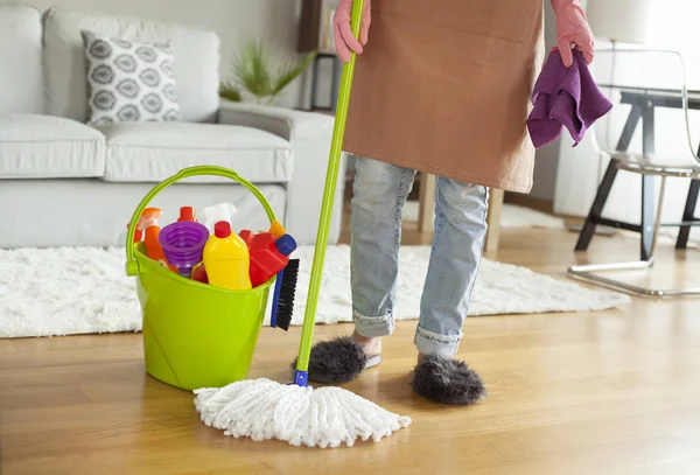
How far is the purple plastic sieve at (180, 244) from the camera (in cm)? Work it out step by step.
Edge pixels: (183, 220), (183, 273)
Physical span across the view ≈ 9.3 cm
Span in the image = 273 - 220 = 53 px
Focal length ≈ 980 px
Distance = focal length × physical span / span in the image = 980 × 9.3 / 53 = 172.0 cm
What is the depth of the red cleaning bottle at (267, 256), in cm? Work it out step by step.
Edge pixels: (260, 232), (260, 285)
Physical span across the view ≈ 9.3 cm
Span in the image = 285 - 232 = 53 px
Distance = focal length × physical span / span in the image = 980 × 9.3 / 53 = 172.0 cm
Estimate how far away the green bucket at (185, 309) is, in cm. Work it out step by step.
Edge pixels: (205, 165), (191, 390)
Physical span across the view ≈ 39.5 cm
Span in the image = √((205 - 191)² + (390 - 165)²) = 225 px
Distance = focal length × physical span / span in the image = 980 × 39.5 / 225 = 172.0 cm
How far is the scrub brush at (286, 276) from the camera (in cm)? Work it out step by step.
Edge pixels: (282, 227), (282, 329)
Physical span across the view ≈ 18.7 cm
Span in the image = 329 - 227 = 102 px
Distance = focal length × physical span / span in the image = 980 × 18.7 / 102 = 179.7 cm
